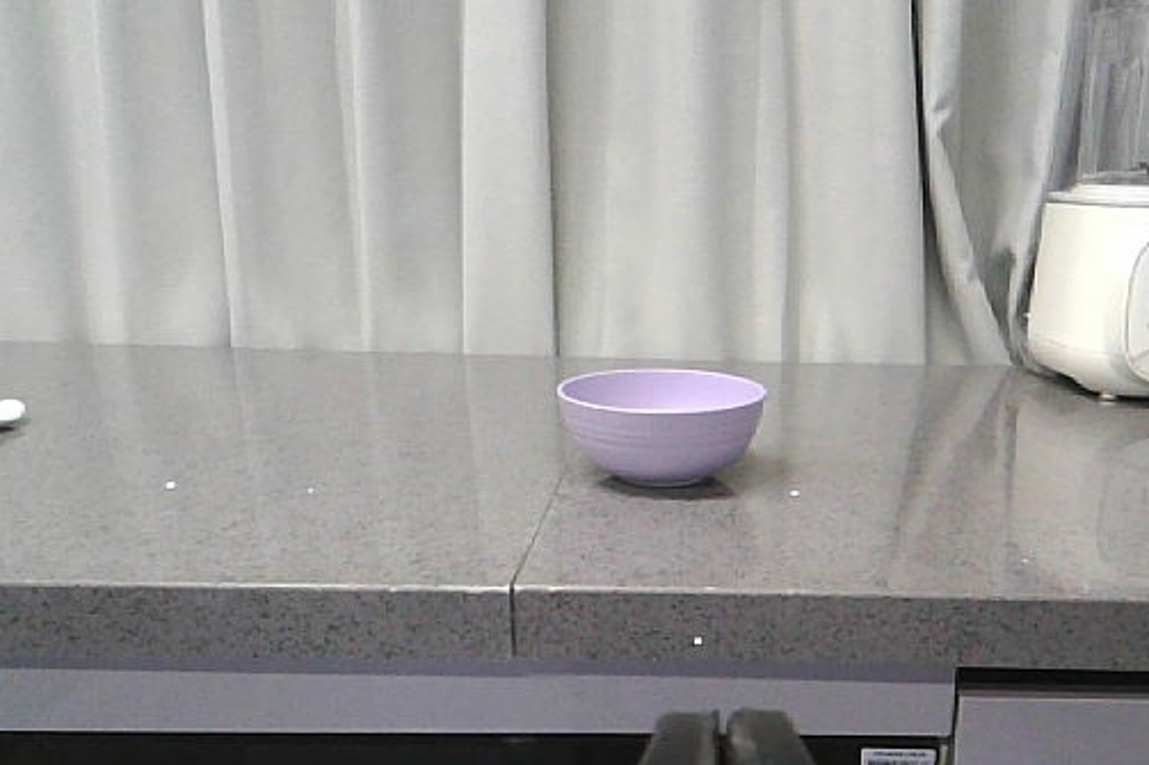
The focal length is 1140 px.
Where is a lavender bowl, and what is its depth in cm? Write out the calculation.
Pixel: (663, 428)
Opposite edges: (567, 427), (757, 427)
Size in the image = 757 - 567 = 190 px
Real size ≈ 11.8 cm
Depth = focal length × real size / size in the image = 1140 × 11.8 / 190 = 70.8 cm
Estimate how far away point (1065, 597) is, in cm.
56.8
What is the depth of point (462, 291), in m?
1.164
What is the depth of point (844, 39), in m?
1.099
